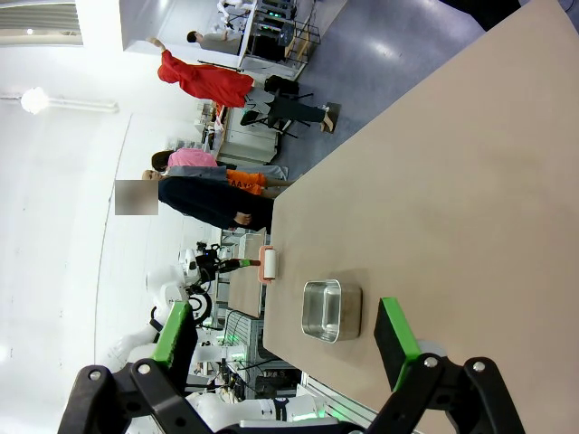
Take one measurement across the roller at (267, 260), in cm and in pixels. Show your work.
True size: about 13.4 cm
Endpoints: (267, 246), (267, 283)
Size in the image = 283 - 246 = 37 px
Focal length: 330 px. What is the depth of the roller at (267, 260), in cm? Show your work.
Depth = focal length * true size / size in the image = 330 * 13.4 / 37 = 119.5 cm
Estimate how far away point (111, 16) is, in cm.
270.2
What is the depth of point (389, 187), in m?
0.607
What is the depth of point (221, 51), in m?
3.721
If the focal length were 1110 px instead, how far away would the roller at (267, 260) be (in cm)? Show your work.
Depth = focal length * true size / size in the image = 1110 * 13.4 / 37 = 402.0 cm
